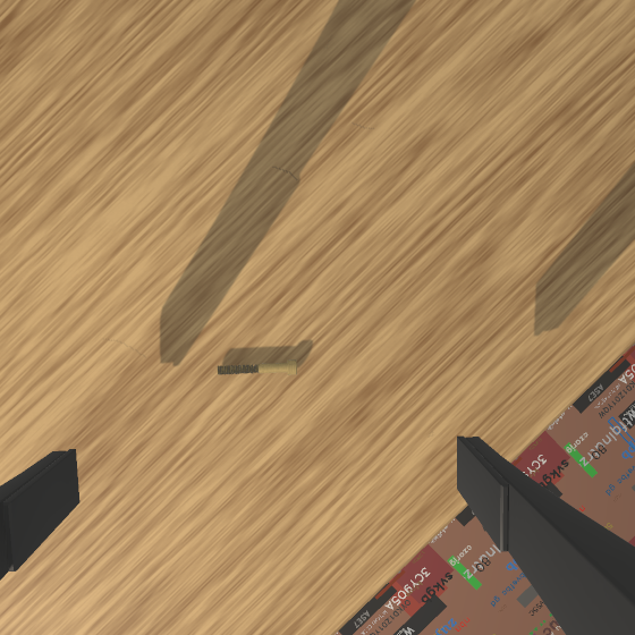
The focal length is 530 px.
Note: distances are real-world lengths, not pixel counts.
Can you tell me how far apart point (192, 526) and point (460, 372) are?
9.7 centimetres

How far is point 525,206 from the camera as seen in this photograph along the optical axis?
0.545ft

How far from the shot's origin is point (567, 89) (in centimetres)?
16.4

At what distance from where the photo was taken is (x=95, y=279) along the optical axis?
159 mm

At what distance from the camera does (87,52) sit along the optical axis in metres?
0.15

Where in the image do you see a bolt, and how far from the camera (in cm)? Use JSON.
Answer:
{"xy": [261, 369], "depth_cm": 16.0}

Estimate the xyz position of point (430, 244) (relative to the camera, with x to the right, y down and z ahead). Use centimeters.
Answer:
(3.5, -2.3, 16.5)

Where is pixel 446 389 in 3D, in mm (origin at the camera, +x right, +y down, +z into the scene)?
(41, 23, 168)

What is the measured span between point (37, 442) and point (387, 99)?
0.15 meters

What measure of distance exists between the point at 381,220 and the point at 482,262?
3.4 centimetres

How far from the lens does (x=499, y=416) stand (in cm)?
17.0

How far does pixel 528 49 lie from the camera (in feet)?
0.53

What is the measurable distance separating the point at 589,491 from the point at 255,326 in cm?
120.9

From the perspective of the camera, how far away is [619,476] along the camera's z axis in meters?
1.15

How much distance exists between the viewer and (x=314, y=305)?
16.4 centimetres
